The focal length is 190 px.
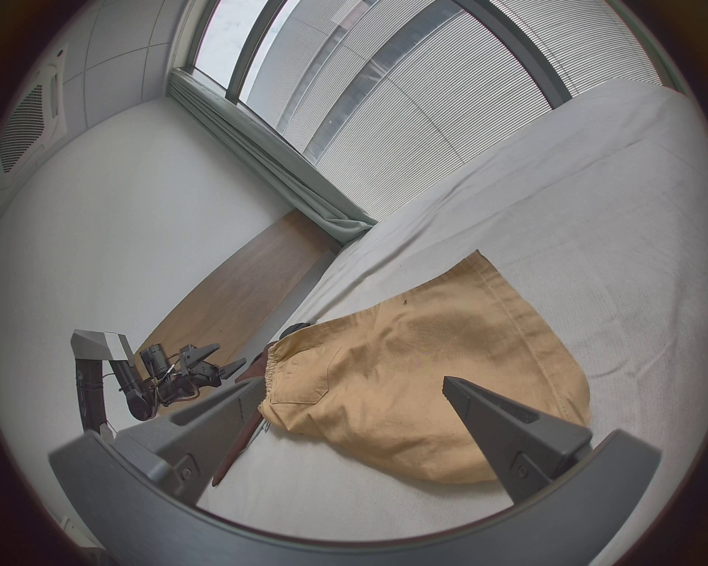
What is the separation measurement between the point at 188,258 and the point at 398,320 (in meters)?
1.135

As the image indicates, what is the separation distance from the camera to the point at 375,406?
6.57 inches

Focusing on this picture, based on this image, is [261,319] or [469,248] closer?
[469,248]

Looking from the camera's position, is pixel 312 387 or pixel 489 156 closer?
pixel 312 387

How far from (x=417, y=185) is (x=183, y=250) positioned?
1.360 meters

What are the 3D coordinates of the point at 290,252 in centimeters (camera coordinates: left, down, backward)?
(39.9, -20.2, -119.6)

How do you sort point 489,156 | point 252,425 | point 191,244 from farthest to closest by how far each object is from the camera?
point 191,244 > point 489,156 > point 252,425

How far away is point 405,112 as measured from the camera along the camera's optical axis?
755mm

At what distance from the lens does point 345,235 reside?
4.138ft

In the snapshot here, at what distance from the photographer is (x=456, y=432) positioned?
0.098 meters

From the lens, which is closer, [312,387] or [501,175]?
[312,387]

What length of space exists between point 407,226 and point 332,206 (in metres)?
0.718

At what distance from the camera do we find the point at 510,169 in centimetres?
34.5

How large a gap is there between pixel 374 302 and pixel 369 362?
173 millimetres

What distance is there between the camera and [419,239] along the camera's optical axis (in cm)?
47.0

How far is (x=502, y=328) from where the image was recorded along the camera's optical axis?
138 mm

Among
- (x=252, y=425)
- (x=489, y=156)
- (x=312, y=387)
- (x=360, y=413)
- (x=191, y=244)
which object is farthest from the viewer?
(x=191, y=244)

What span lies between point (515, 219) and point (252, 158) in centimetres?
152.6

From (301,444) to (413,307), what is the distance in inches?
10.60

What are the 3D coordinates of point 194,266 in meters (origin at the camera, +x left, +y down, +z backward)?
(0.855, -0.096, -0.854)

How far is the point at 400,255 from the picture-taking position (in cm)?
48.7

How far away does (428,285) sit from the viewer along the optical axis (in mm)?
284

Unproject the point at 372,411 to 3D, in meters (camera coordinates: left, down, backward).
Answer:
(-0.019, 0.123, -0.165)
